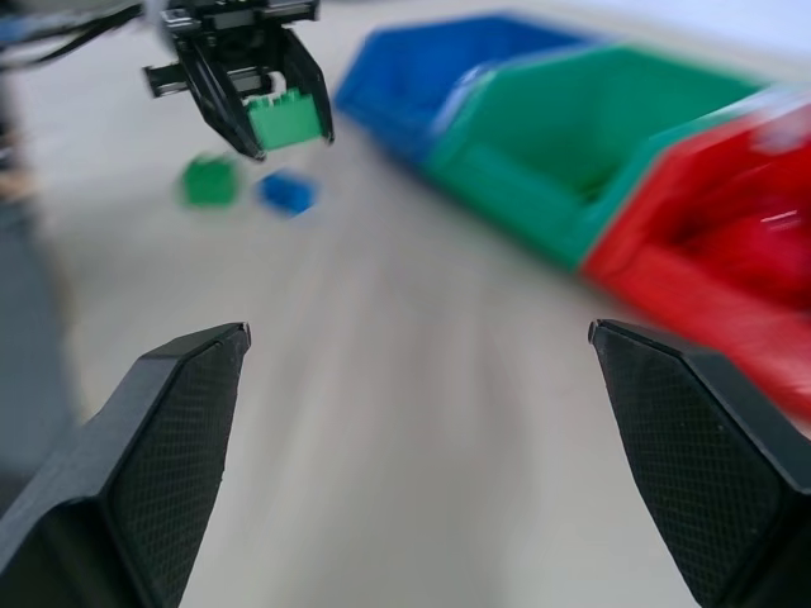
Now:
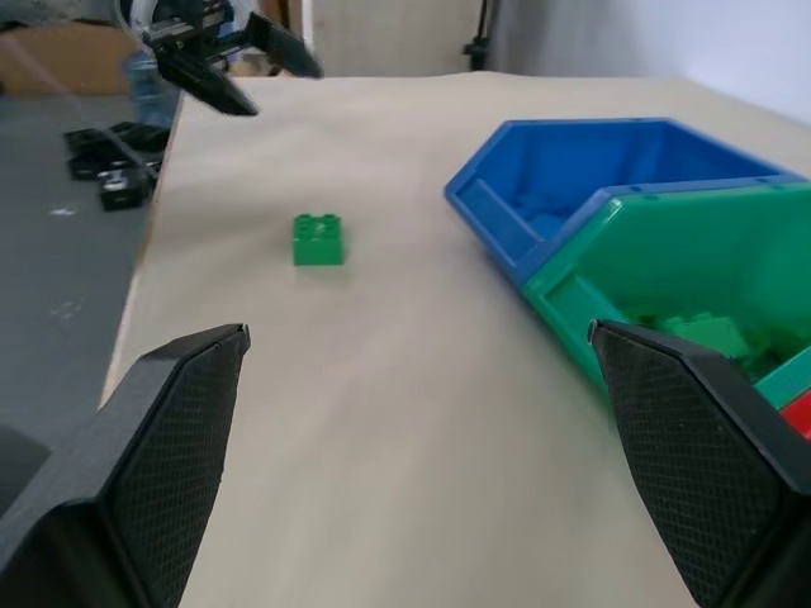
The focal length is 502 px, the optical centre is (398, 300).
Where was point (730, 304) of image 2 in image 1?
[587, 154]
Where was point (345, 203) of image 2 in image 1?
hidden
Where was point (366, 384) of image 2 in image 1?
[315, 275]
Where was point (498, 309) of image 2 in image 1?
[407, 195]
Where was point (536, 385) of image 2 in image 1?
[456, 244]
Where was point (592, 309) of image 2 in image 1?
[486, 168]
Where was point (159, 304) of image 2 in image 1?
[88, 258]
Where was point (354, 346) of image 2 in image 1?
[292, 250]
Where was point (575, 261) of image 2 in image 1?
[464, 133]
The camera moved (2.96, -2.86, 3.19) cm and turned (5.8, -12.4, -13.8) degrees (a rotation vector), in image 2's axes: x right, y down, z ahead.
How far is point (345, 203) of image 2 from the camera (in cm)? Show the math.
In image 1: hidden, so can't triangulate
Depth by eye ≈ 37.7 cm
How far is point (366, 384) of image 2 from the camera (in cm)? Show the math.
In image 1: (315, 275)
Lens distortion: small
Without the rotation = (315, 275) rotated by (-5.8, 12.4, 13.8) degrees = (426, 320)
Parallax in y = 320 - 384 = -64 px
Pixels from centre = 320 - 300 = 20 px
Depth = (focal length · move down - pixels from centre · move ahead) / parallax = (502 · (-2.86) - 20 · 3.19) / (-64) = (-1435.72 - 63.8) / (-64) = -1499.52 / (-64) = 23.4 cm
